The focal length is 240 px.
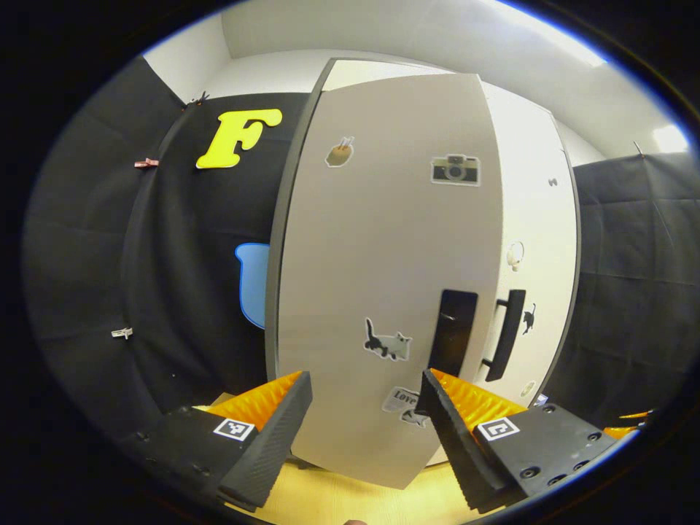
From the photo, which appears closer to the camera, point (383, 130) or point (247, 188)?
point (383, 130)

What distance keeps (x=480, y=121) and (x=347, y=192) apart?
0.18m

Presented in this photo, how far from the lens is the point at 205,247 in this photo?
2.169 feet

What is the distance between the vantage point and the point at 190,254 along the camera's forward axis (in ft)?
2.14

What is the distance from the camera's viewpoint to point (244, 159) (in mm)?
688

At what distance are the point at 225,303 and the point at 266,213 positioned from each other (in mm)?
350

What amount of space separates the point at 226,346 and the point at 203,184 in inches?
25.09

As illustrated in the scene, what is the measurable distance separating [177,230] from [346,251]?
28.85 inches

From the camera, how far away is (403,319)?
21.0 cm

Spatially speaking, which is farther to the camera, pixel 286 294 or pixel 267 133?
pixel 267 133

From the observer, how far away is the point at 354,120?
252 millimetres

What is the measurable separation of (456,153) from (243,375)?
884 mm

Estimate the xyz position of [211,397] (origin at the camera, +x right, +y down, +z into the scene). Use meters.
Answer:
(-0.559, 0.591, 0.646)

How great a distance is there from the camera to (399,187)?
0.22 metres

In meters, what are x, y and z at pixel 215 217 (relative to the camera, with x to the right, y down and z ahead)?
(-0.447, -0.168, 0.668)

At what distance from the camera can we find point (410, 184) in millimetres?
212

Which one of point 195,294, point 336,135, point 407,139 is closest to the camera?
point 407,139

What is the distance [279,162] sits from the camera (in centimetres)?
70.0

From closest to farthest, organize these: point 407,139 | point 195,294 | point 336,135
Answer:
1. point 407,139
2. point 336,135
3. point 195,294

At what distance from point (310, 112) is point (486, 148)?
0.27 m

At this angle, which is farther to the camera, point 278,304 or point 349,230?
point 278,304

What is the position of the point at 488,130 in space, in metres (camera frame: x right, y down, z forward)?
(0.138, -0.156, 0.170)

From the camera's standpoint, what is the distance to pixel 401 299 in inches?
8.36
